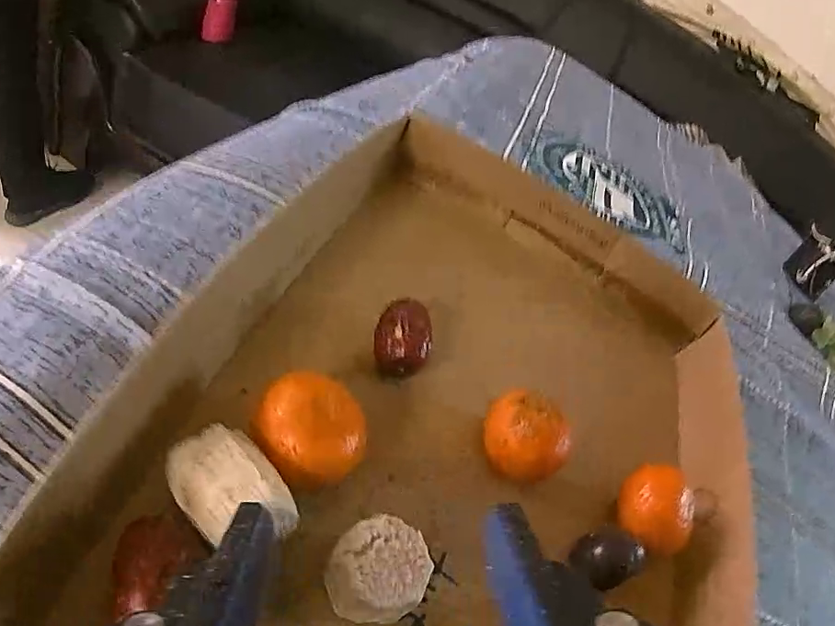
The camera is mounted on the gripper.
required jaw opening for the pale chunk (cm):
2.7
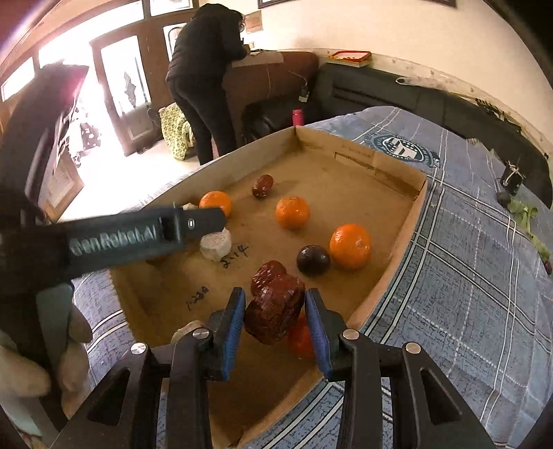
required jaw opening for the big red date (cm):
2.6
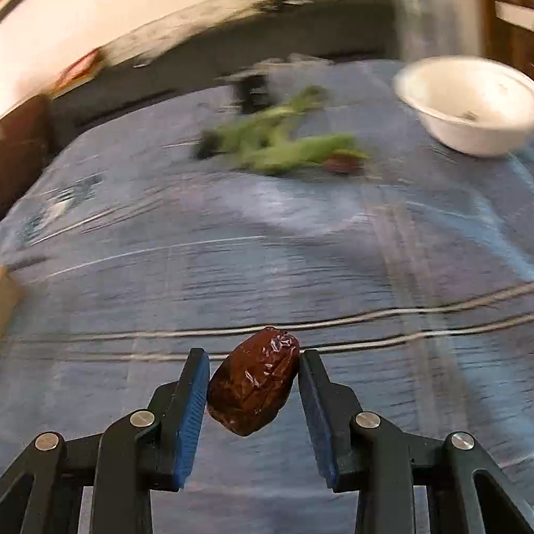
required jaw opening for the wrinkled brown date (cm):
2.7
